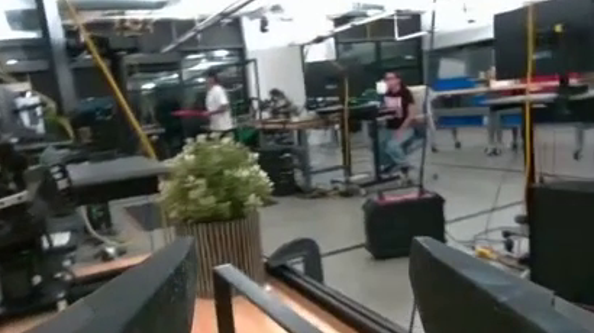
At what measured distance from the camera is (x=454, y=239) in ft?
11.171

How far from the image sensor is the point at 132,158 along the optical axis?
1.318 meters

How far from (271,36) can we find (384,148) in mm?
1812

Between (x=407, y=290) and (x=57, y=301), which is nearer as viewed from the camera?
(x=57, y=301)

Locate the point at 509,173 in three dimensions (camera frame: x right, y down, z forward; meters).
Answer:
(2.181, 0.069, 4.981)

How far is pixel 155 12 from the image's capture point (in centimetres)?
515.3

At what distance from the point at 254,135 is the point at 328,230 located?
6.141 feet

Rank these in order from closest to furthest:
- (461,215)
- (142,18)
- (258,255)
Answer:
(258,255) → (461,215) → (142,18)

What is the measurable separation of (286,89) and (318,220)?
187.1 centimetres

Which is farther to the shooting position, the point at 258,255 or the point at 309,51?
the point at 309,51

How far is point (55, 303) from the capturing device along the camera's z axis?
666 mm

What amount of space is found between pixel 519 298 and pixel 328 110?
194.55 inches

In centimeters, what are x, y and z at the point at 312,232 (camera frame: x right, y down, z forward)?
(11.7, 53.9, 384.6)

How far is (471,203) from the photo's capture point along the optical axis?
166.77 inches

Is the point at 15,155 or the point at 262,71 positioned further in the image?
the point at 262,71

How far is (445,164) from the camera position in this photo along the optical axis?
596.8cm

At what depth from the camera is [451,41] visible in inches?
216.29

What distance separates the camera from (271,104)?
539.2 cm

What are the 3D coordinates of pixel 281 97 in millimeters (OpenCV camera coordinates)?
(-184, -789, 5415)

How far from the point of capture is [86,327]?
0.061 meters

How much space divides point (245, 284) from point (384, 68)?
18.280ft

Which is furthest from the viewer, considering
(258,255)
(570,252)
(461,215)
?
(461,215)

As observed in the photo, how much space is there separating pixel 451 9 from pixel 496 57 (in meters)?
2.794
